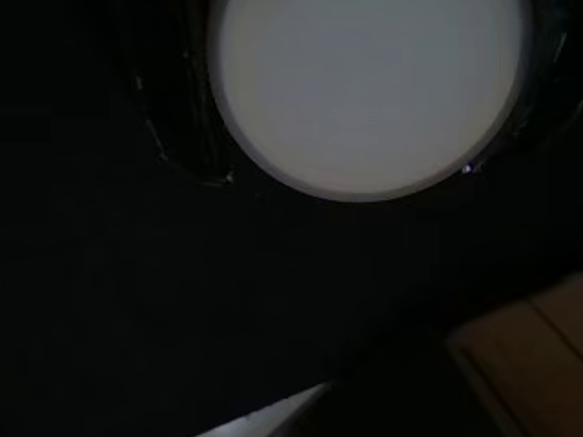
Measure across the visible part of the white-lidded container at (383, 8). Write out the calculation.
Real size: about 3.2 cm
Edges: (210, 8), (531, 8)
Size in pixels = 531 - 210 = 321 px
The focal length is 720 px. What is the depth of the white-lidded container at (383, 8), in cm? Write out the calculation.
Depth = focal length * real size / size in pixels = 720 * 3.2 / 321 = 7.2 cm
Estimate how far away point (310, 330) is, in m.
0.700
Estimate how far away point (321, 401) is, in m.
0.716
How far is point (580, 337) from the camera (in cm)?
73.2
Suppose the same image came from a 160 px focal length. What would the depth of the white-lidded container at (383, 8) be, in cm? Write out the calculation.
Depth = focal length * real size / size in pixels = 160 * 3.2 / 321 = 1.6 cm
